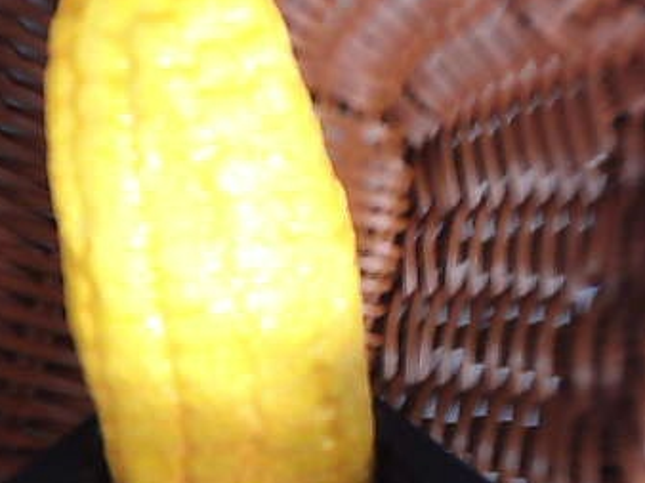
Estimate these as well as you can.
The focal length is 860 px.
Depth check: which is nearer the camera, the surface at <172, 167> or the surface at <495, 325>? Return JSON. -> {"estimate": "surface at <172, 167>"}
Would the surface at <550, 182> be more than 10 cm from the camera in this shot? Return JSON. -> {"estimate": true}
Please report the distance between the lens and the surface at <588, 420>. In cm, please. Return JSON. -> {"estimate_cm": 20.6}
